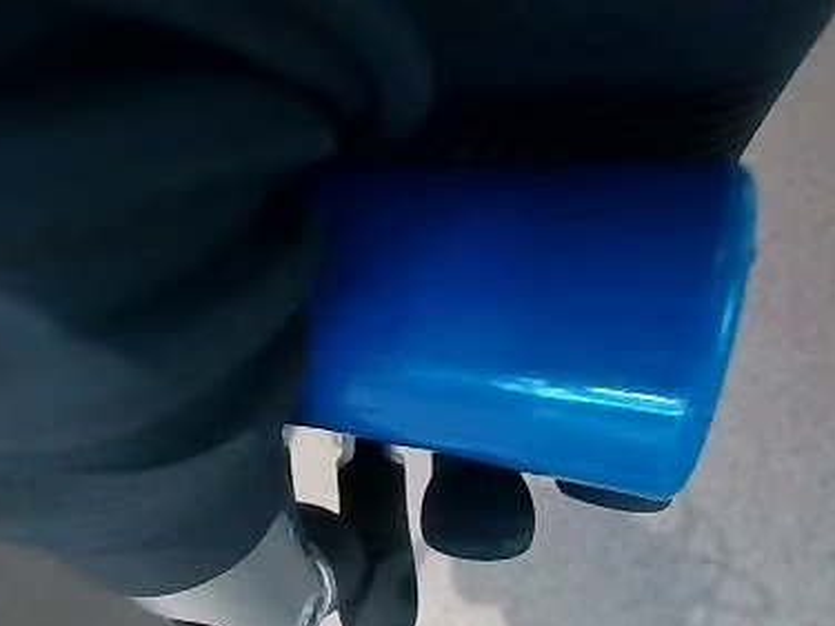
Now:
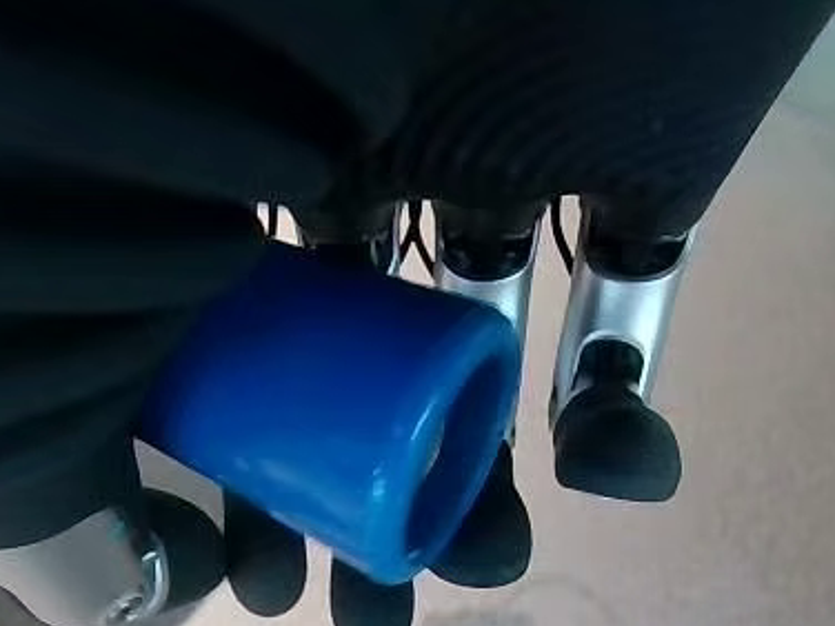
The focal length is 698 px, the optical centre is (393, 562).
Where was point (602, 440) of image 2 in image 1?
moved
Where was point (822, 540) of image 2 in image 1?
out of view
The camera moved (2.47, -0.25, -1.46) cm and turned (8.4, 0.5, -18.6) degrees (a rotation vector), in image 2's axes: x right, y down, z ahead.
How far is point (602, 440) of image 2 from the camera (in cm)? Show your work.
Same point in image 1: it moved, so can't triangulate
Depth by eye ≈ 11.5 cm
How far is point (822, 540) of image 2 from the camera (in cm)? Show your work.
Same point in image 1: out of view, so can't triangulate
Depth by eye ≈ 49.8 cm
